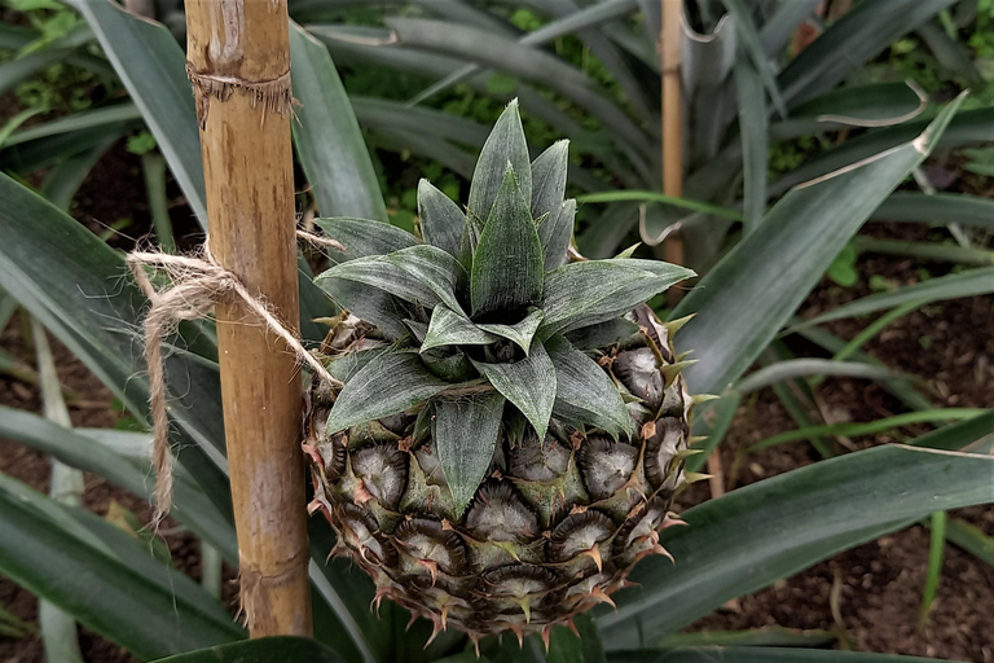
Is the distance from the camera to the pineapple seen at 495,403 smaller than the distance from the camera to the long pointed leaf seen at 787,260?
yes
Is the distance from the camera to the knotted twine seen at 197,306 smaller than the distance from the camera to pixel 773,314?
yes
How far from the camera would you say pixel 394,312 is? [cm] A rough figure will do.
Looks like 34cm.
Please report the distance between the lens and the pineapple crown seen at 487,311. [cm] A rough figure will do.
It's roughly 33cm from the lens.
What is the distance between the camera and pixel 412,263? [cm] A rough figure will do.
Maybe 31cm.
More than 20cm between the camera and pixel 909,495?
yes
